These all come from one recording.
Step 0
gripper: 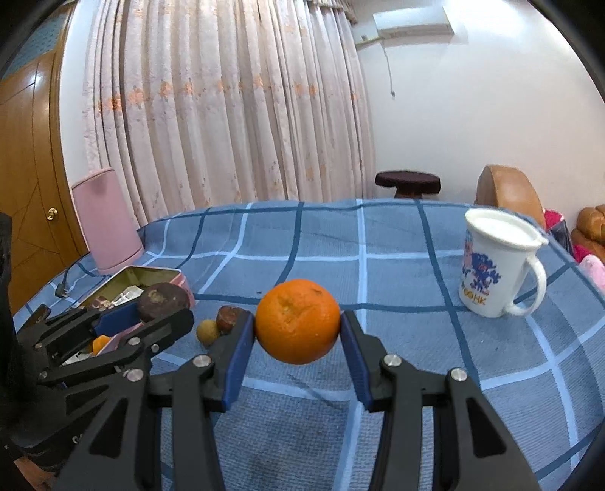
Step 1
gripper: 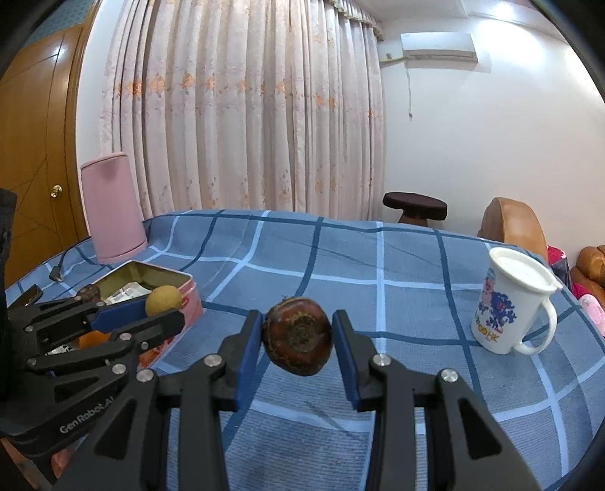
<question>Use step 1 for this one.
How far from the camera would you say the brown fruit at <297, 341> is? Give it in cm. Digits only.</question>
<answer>11.1</answer>
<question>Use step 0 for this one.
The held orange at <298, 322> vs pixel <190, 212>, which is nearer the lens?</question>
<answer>held orange at <298, 322></answer>
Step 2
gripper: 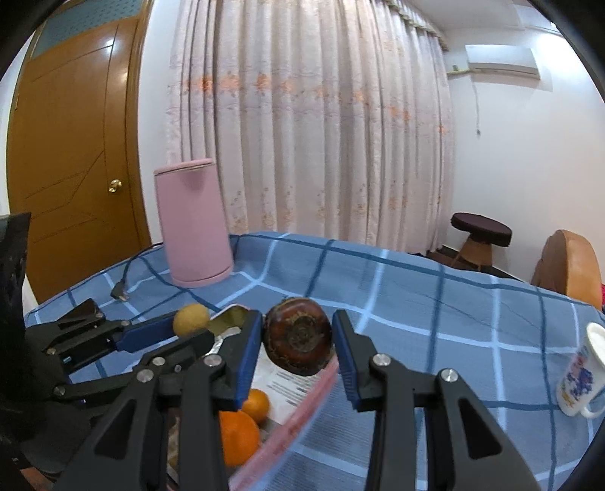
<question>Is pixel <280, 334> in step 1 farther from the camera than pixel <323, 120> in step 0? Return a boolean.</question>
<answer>false</answer>
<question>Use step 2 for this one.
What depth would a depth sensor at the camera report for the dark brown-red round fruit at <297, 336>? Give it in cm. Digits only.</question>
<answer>11.2</answer>
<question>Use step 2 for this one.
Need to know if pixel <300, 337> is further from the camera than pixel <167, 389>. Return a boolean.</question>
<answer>true</answer>
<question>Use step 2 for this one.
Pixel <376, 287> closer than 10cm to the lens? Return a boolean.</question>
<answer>false</answer>
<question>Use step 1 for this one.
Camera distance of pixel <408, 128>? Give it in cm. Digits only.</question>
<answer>192.3</answer>
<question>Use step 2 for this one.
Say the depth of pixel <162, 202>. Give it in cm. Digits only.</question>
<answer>34.7</answer>
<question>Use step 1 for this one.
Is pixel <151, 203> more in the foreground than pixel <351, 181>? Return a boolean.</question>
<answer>true</answer>
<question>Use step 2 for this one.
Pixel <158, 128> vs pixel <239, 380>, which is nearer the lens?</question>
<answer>pixel <239, 380></answer>
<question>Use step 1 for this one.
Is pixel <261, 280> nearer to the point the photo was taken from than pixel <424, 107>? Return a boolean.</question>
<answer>true</answer>
